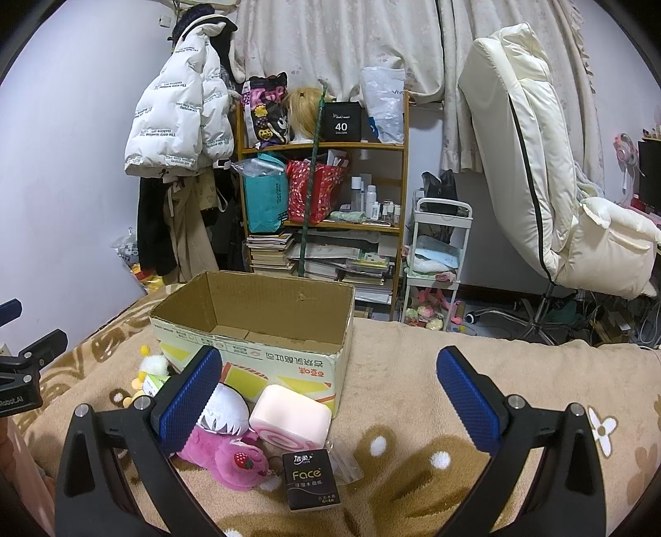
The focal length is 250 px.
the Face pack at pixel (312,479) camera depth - 0.179m
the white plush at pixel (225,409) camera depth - 0.201m
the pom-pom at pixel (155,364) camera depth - 0.269m
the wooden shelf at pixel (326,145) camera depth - 0.879m
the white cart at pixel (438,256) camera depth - 0.870m
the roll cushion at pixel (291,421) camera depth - 0.219m
